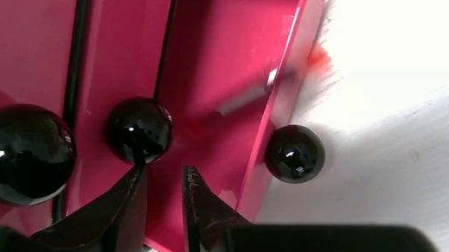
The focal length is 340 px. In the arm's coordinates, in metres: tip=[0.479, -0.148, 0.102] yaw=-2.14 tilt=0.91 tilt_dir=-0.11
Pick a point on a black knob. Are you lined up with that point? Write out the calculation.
Black knob: pixel (138, 129)
Going straight down, the gripper lands at: (163, 172)
Offset right in the picture ≈ -0.005 m
Offset up in the picture ≈ 0.019 m
Picture right, in the arm's axes = (cos(yaw), sin(yaw)) = (cos(-2.14), sin(-2.14)) = (-0.539, -0.842)
Picture up, in the arm's axes = (-sin(yaw), cos(yaw)) = (0.842, -0.539)
Move = offset right * picture right + offset up * picture up = -0.005 * (-0.539, -0.842) + 0.019 * (0.842, -0.539) = (0.019, -0.006) m
Target = tip + move = (0.479, -0.148) + (0.019, -0.006) = (0.498, -0.154) m
Distance to move = sqrt(0.019^2 + (-0.006)^2) = 0.01992 m
Lined up (within 0.02 m)? 0.01992 < 0.02, so yes
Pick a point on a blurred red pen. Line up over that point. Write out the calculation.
Blurred red pen: pixel (253, 96)
Going straight down, the gripper lands at: (163, 172)
Offset right in the picture ≈ 0.016 m
Offset up in the picture ≈ 0.035 m
Picture right, in the arm's axes = (cos(yaw), sin(yaw)) = (cos(-2.14), sin(-2.14)) = (-0.539, -0.842)
Picture up, in the arm's axes = (-sin(yaw), cos(yaw)) = (0.842, -0.539)
Move = offset right * picture right + offset up * picture up = 0.016 * (-0.539, -0.842) + 0.035 * (0.842, -0.539) = (0.021, -0.032) m
Target = tip + move = (0.479, -0.148) + (0.021, -0.032) = (0.500, -0.180) m
Distance to move = sqrt(0.021^2 + (-0.032)^2) = 0.038 m
Lined up before the move (within 0.02 m)? 0.038 >= 0.02, so no
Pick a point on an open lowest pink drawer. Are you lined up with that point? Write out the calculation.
Open lowest pink drawer: pixel (243, 28)
Going straight down, the gripper lands at: (163, 172)
Offset right in the picture ≈ 0.010 m
Offset up in the picture ≈ 0.074 m
Picture right, in the arm's axes = (cos(yaw), sin(yaw)) = (cos(-2.14), sin(-2.14)) = (-0.539, -0.842)
Picture up, in the arm's axes = (-sin(yaw), cos(yaw)) = (0.842, -0.539)
Move = offset right * picture right + offset up * picture up = 0.010 * (-0.539, -0.842) + 0.074 * (0.842, -0.539) = (0.057, -0.048) m
Target = tip + move = (0.479, -0.148) + (0.057, -0.048) = (0.536, -0.196) m
Distance to move = sqrt(0.057^2 + (-0.048)^2) = 0.075 m
Lined up (within 0.02 m)? 0.075 >= 0.02, so no
